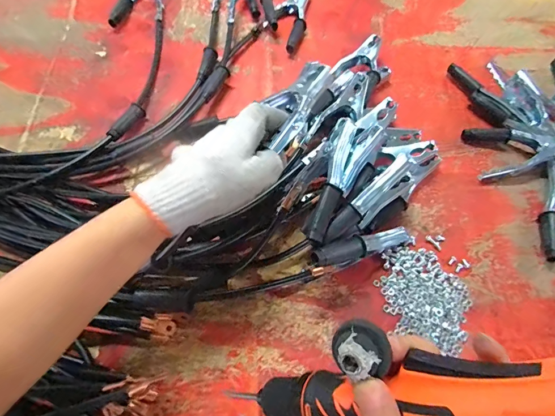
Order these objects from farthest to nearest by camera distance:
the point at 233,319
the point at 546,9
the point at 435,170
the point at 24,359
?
the point at 546,9 > the point at 435,170 > the point at 233,319 > the point at 24,359

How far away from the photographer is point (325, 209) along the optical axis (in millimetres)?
350

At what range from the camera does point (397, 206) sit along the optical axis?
43.2 centimetres

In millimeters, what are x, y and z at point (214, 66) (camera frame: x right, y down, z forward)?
(-94, -218, 533)

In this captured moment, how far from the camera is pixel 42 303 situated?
9.98 inches

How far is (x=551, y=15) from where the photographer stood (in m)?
0.585

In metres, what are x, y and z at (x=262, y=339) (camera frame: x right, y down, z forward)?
(-0.015, 0.148, 0.398)

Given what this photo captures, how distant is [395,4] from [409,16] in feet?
0.121

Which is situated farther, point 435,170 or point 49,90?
point 49,90

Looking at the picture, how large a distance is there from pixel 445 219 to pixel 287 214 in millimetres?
209

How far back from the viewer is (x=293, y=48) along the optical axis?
0.541 m

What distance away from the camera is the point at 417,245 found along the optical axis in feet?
1.391

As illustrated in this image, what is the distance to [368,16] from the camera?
1.959 ft

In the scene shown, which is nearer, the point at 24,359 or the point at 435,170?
the point at 24,359

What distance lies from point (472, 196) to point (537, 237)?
94 mm

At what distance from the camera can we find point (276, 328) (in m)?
0.402

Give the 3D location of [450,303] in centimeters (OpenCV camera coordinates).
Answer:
(20.3, 11.1, 39.5)

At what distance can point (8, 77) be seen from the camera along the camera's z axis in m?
0.568

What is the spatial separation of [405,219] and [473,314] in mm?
133

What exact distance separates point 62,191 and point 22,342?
0.861 feet

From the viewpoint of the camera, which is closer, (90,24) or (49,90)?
(49,90)

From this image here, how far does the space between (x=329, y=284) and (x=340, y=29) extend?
17.57 inches

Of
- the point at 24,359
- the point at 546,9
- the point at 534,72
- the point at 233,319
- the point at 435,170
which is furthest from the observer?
the point at 546,9
